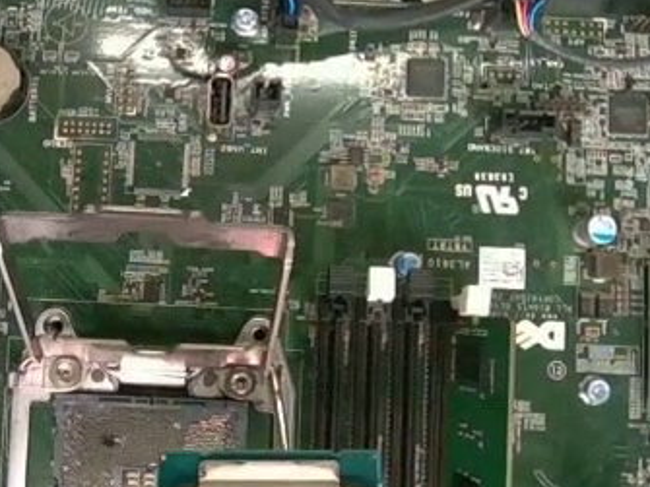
### Give me the direct distance from pixel (336, 367) to the cpu cover @ (140, 229). [centimetres] Round it.
Around 6cm.

### Could you tell me how far apart pixel (470, 423) and pixel (575, 342) really are in centimetres? Round it.
Around 5cm.

### How far back from the lens is the cpu cover @ (140, 229) in centimetres? Round it.
Around 20cm.

### Please estimate how far pixel (117, 454) lies from pixel (544, 456). [centimetres] Round it.
Around 12cm.

### Where along the depth axis is pixel (575, 342), counting from the camera in centimetres? Round it.
Around 22cm.

### What's the distance between pixel (373, 210) and pixel (491, 447) in centimetres? Round it.
Around 7cm.

### How far off is pixel (373, 210) from whoever took this picture in centimetres? Round it.
Around 22cm.

